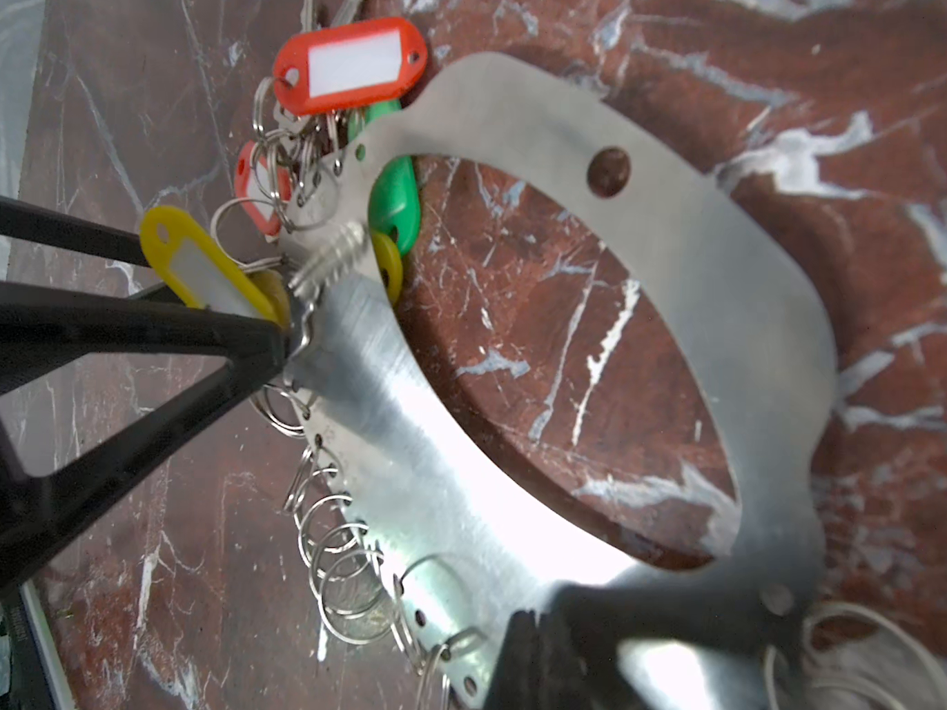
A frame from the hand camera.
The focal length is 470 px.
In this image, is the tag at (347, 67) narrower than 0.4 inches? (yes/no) No.
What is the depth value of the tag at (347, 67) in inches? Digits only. 5.2
